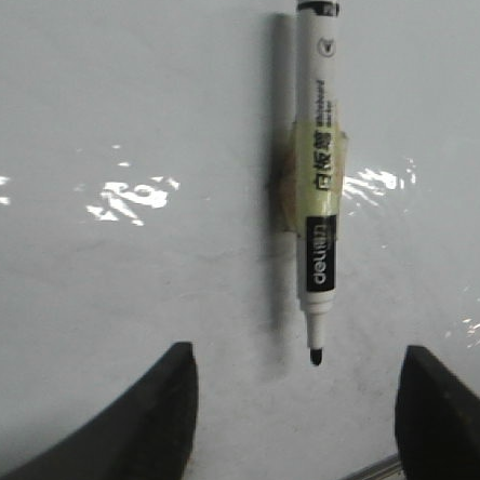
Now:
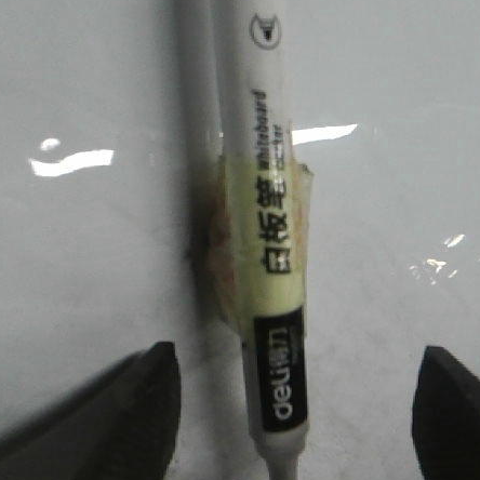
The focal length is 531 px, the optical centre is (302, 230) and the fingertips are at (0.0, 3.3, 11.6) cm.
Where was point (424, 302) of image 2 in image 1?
[425, 256]
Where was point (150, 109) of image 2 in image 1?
[253, 93]
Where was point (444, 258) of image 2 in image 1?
[443, 227]
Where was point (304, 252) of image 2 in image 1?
[339, 184]
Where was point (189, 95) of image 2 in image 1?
[276, 85]
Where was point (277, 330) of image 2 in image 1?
[320, 225]
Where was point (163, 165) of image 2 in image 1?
[258, 127]
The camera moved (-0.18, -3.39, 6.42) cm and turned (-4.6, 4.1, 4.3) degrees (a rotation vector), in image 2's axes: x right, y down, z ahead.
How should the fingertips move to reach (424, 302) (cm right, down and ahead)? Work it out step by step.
Same point in image 1: (425, 256)
Lens distortion: small
Without the rotation = (425, 256) rotated by (4.6, -4.1, -4.3) degrees = (386, 206)
Disparity in y = 206 - 302 = -96 px
Pixels from centre = 206 - 230 = -24 px
Depth = (focal length * move down - pixels from centre * move ahead) / disparity = (531 * (-3.39) - (-24) * 6.42) / (-96) = (-1800.09 - (-154.08)) / (-96) = -1646.01 / (-96) = 17.1 cm
Right of the camera = (x - centre x) * depth / focal length = (424 - 302) * 17.1 / 531 = 3.9 cm
Down from the camera = (y - centre y) * depth / focal length = (302 - 230) * 17.1 / 531 = 2.3 cm
From the fingertips = (right, down, depth) - fingertips = (3.9, 2.3, 17.1) - (0.0, 3.3, 11.6) = (3.9, -1.0, 5.5) cm
Between the fingers? no
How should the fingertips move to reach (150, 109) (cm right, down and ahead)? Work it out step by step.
Same point in image 1: (253, 93)
Lens distortion: small
Without the rotation = (253, 93) rotated by (4.6, -4.1, -4.3) degrees = (201, 51)
Disparity in y = 51 - 109 = -58 px
Pixels from centre = 51 - 230 = -179 px
Depth = (focal length * move down - pixels from centre * move ahead) / disparity = (531 * (-3.39) - (-179) * 6.42) / (-58) = (-1800.09 - (-1149.18)) / (-58) = -650.91 / (-58) = 11.2 cm
Right of the camera = (x - centre x) * depth / focal length = (150 - 302) * 11.2 / 531 = -3.2 cm
Down from the camera = (y - centre y) * depth / focal length = (109 - 230) * 11.2 / 531 = -2.6 cm
From the fingertips = (right, down, depth) - fingertips = (-3.2, -2.6, 11.2) - (0.0, 3.3, 11.6) = (-3.2, -5.9, -0.4) cm
Between the fingers? no
